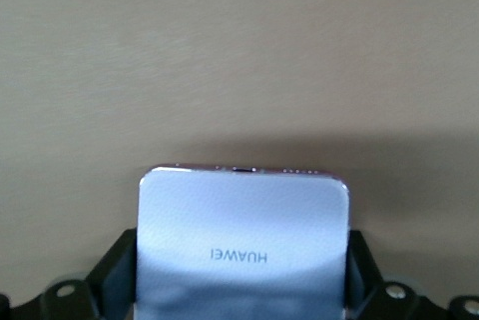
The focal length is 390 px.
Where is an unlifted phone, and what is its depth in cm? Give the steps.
Pixel: (241, 247)
Opposite edges: (137, 252), (346, 260)
Apparent size = √((346 − 137)² + (260 − 252)²) = 209 px
True size ≈ 7.2 cm
Depth = focal length × true size / apparent size = 390 × 7.2 / 209 = 13.4 cm
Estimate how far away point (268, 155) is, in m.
0.154
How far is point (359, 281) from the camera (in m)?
0.119
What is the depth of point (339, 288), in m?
0.131
